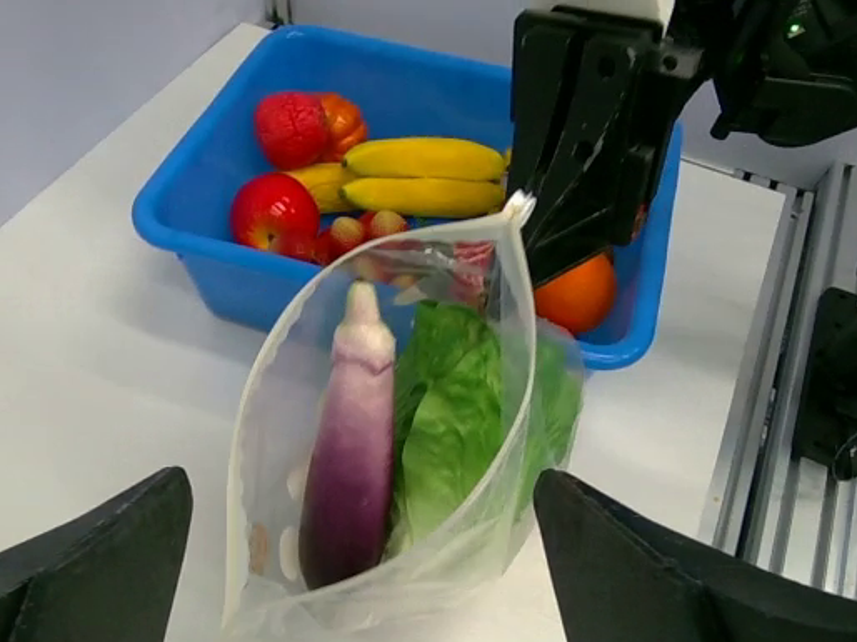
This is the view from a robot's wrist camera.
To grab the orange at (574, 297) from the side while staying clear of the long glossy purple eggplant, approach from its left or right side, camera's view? right
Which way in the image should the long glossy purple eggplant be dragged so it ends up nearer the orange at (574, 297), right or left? right
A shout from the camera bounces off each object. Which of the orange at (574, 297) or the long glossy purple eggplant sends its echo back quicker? the long glossy purple eggplant
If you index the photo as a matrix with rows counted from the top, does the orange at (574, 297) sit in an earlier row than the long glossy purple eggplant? yes
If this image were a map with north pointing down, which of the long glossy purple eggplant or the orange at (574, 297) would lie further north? the long glossy purple eggplant
